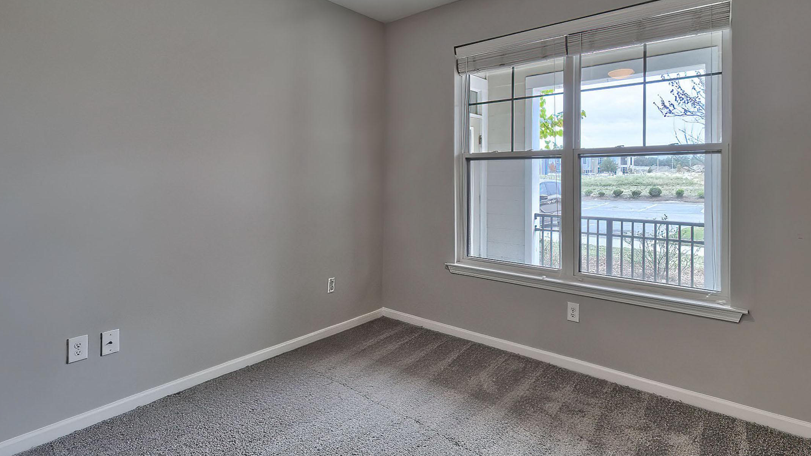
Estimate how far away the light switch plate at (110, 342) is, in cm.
218.2
